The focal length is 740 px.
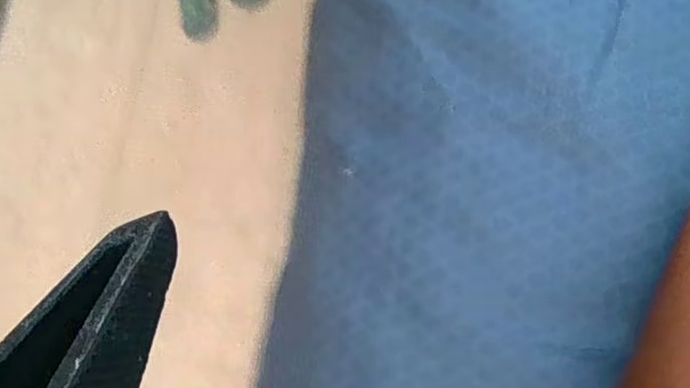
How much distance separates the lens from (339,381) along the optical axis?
250mm

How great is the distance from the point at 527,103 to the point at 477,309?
0.251ft

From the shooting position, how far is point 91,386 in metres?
0.091

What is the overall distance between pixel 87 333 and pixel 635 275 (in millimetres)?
200

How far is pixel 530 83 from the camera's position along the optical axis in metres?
0.266

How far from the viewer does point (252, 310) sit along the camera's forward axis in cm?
100.8

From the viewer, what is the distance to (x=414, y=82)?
271 millimetres

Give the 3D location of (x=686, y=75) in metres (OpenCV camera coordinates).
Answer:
(0.125, -0.043, 0.267)

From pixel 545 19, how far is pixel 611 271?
0.319 ft

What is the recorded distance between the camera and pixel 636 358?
21.3 centimetres

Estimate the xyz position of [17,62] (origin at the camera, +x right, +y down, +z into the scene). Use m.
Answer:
(-0.494, -0.196, 1.177)

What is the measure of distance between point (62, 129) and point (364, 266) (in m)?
0.955

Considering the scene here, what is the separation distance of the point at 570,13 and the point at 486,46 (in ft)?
0.116

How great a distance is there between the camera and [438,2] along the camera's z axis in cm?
28.2

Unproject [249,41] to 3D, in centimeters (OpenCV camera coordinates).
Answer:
(-13.9, -22.2, 113.1)

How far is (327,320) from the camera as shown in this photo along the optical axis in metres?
0.262

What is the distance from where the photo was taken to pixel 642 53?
270mm

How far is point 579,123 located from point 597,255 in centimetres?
4.7
